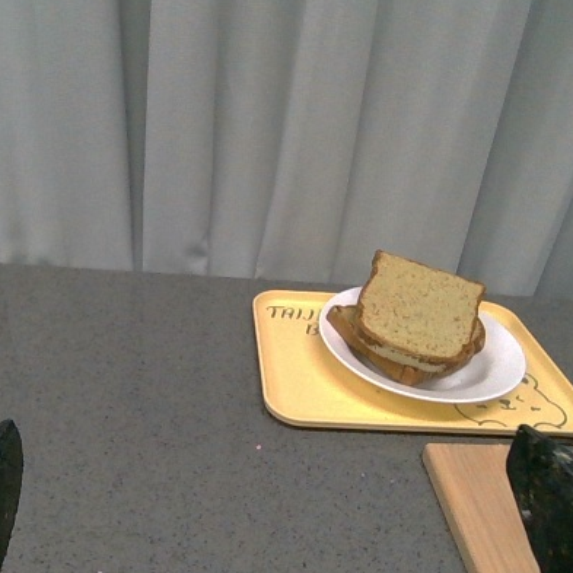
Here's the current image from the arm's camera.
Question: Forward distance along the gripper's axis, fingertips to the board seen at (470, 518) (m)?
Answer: 0.222 m

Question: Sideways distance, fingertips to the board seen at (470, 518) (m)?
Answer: Right: 0.185 m

